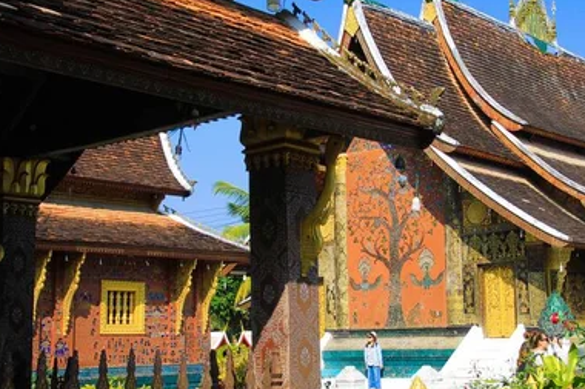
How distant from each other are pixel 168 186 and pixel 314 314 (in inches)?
459

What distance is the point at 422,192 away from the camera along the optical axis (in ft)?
55.5

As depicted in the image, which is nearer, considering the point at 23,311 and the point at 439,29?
the point at 23,311

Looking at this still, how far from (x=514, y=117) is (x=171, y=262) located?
6.89 meters

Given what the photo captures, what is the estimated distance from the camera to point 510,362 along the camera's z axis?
1325cm

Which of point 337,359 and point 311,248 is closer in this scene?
point 311,248

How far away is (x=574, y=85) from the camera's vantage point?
22349 millimetres

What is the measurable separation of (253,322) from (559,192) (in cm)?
1138

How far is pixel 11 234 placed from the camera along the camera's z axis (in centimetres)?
780

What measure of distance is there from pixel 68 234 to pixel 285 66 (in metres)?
10.2

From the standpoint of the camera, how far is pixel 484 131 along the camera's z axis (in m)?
17.5

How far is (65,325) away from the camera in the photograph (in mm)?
16704

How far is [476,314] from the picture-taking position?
15.8 metres

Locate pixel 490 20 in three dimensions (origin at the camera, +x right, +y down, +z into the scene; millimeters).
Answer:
(4302, -3783, 20755)

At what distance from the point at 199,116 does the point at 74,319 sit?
11.4m

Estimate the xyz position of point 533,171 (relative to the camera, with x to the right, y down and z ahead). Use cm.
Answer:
(440, -42, 1747)

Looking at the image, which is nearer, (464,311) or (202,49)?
(202,49)

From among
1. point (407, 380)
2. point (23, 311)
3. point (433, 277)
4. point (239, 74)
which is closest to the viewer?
point (239, 74)

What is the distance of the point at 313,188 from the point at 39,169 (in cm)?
241

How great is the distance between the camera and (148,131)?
694 centimetres

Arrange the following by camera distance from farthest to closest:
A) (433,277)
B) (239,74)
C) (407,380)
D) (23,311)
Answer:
(433,277), (407,380), (23,311), (239,74)

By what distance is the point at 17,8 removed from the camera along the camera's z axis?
4.93 m

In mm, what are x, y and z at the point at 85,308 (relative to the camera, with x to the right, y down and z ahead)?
(-3629, 1995, 17295)
